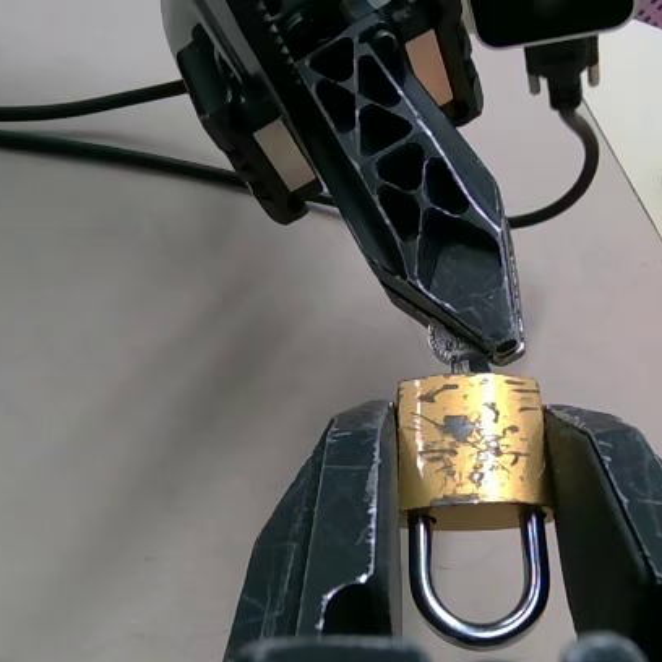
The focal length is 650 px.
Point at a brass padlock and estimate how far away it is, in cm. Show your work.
Location: (471, 429)
Opposite edges: (471, 375), (479, 648)
Size in pixels = sqrt((479 - 471)**2 + (648 - 375)**2) = 273 px
True size ~ 3.9 cm
Depth = focal length * true size / size in pixels = 650 * 3.9 / 273 = 9.3 cm
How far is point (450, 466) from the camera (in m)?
0.094
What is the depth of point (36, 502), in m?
0.165
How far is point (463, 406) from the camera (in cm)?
9.8
